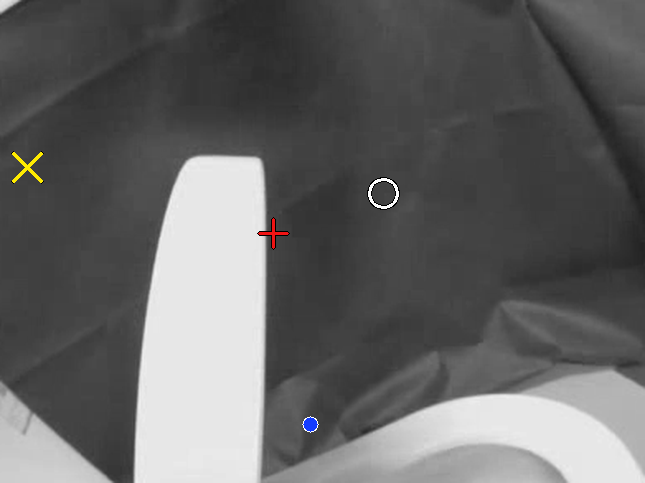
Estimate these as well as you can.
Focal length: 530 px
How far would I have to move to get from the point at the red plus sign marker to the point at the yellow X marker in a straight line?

45 cm

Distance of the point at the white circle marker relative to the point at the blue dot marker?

59 cm

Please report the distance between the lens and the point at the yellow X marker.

78 cm

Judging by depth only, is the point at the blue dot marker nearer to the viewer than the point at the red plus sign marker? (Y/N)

N

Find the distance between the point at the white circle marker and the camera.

98 cm

